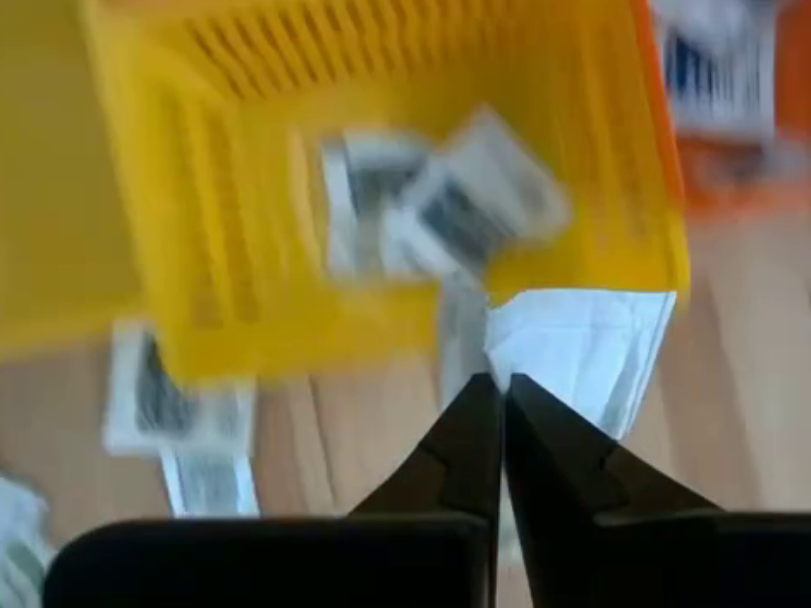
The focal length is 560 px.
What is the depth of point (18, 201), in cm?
21.0
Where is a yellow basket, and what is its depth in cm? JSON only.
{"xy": [243, 72], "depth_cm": 19.4}
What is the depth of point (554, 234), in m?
0.211
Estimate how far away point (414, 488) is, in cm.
6.3
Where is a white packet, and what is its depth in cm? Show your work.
Pixel: (174, 418)
Endpoints: (110, 388), (254, 397)
Span in pixels = √((254 − 110)² + (397 − 388)²) = 144 px
Real span ≈ 5.6 cm
Depth = focal length × real span ÷ span in pixels = 560 × 5.6 ÷ 144 = 21.8 cm
